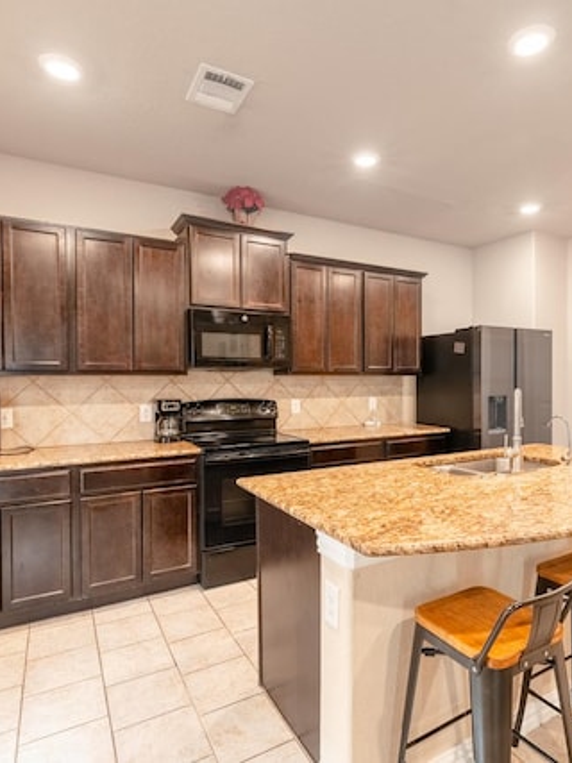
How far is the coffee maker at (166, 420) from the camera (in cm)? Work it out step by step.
Opposite edges: (168, 398), (168, 442)
True size ≈ 32.3 cm
Size in the image = 442 − 398 = 44 px
Focal length ≈ 490 px
Depth = focal length × true size / size in the image = 490 × 32.3 / 44 = 359.7 cm
